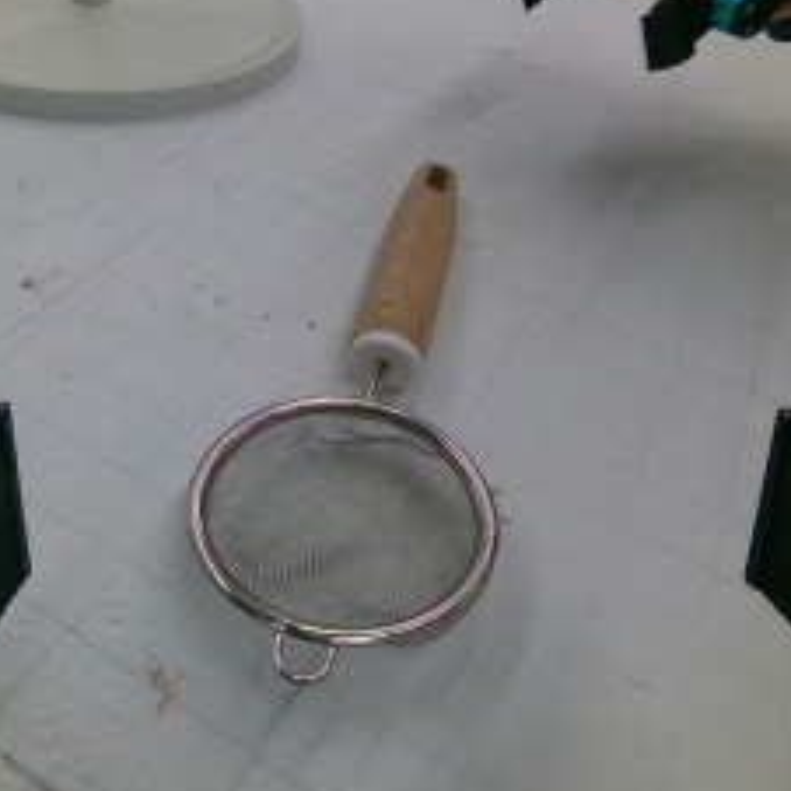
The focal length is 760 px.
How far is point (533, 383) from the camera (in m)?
0.233
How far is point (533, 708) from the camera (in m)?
0.160
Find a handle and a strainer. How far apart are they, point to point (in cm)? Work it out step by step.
Handle: pixel (407, 281), depth ~ 22.8 cm
Strainer: pixel (341, 498), depth ~ 19.3 cm
Gap in the image plane ~ 6.4 cm
Depth gap = 22.8 - 19.3 = 3.5 cm
Straight-line distance = sqrt(gap in the image plane**2 + depth gap**2) = sqrt(6.4**2 + 3.5**2) = 7.3 cm
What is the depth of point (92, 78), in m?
0.317
